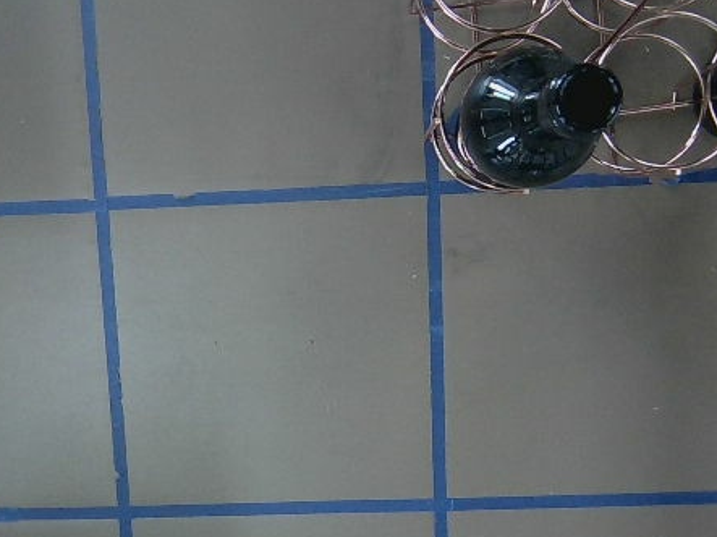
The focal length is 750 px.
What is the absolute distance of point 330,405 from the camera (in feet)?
1.846

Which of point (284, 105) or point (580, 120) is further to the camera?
point (284, 105)

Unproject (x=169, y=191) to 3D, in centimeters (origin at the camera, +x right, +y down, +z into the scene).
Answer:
(-14.0, -5.7, 55.1)

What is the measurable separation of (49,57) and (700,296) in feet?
1.653

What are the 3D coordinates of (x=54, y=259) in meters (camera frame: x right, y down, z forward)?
(-0.228, -0.007, 0.559)

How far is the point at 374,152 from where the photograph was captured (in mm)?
543

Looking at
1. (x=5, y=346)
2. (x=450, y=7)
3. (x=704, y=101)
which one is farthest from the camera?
(x=5, y=346)

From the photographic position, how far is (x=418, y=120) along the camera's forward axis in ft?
1.772

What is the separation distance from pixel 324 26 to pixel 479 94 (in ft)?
0.638

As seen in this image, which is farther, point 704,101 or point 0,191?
point 0,191

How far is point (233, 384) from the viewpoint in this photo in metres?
0.564

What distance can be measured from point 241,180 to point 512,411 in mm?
264

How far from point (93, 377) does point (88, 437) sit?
0.048 m

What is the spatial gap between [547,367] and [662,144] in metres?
0.180

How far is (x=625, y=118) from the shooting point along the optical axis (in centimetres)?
53.5

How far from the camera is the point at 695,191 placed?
538 mm

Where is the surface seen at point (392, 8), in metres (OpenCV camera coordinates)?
(0.024, -0.184, 0.533)

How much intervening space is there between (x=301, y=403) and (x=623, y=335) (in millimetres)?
244

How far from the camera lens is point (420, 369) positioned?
0.558 metres

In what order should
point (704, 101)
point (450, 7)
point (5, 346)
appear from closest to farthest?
point (704, 101)
point (450, 7)
point (5, 346)

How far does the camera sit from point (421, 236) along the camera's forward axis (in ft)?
1.798

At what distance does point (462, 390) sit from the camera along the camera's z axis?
55.8 cm

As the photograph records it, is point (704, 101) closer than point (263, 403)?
Yes
